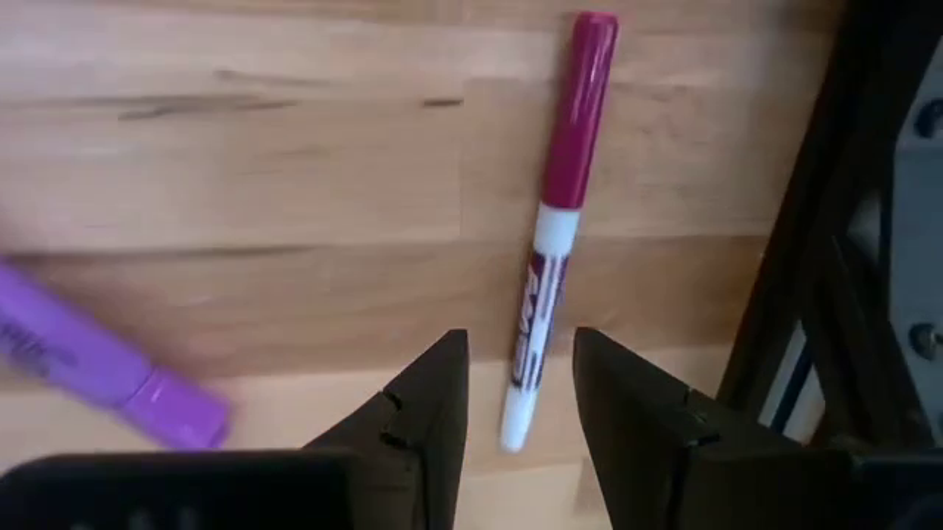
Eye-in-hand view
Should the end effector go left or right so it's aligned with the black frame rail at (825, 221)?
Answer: Hmm, right.
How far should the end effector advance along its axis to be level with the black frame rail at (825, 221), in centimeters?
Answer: I'd say 3.5 cm.
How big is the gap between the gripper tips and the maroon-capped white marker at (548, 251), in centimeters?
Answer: I estimate 3.6 cm.
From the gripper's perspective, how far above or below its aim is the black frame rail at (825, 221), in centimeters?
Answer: Roughly 2.0 cm up.
